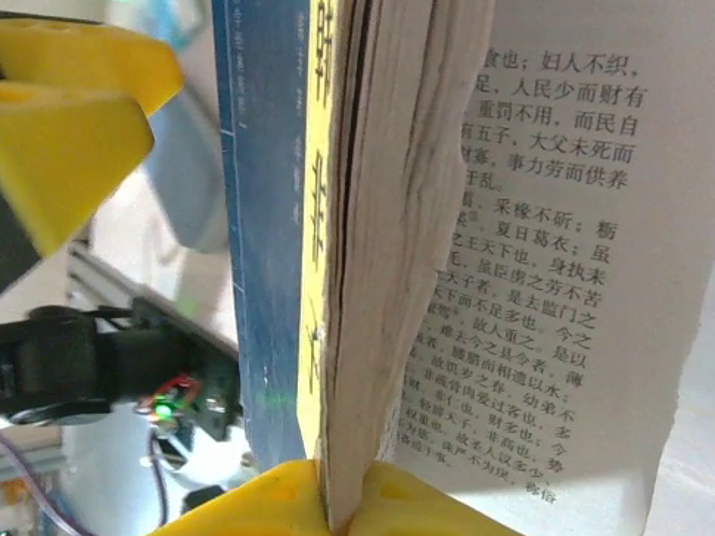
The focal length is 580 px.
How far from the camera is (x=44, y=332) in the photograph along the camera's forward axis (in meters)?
0.413

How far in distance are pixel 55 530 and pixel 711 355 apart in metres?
0.852

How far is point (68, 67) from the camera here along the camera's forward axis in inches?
7.28

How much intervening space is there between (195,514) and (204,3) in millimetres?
486

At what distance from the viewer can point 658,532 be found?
225 millimetres

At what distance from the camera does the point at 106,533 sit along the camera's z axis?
0.652m

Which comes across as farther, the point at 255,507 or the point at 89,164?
the point at 89,164

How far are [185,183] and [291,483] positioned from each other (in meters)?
0.378

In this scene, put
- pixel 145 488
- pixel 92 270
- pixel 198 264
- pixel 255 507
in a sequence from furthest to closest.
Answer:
pixel 92 270 → pixel 145 488 → pixel 198 264 → pixel 255 507

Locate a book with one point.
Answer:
[274, 155]

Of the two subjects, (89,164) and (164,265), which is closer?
(89,164)

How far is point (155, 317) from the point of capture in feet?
1.723

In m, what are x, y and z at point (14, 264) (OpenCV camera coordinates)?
(-0.079, -0.001, 0.129)

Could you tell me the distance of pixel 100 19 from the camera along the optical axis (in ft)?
2.138

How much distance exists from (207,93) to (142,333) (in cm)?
20.8

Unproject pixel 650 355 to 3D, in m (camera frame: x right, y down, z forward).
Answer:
(0.114, 0.034, 0.228)

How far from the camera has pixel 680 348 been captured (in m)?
0.220

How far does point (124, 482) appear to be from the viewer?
612 mm
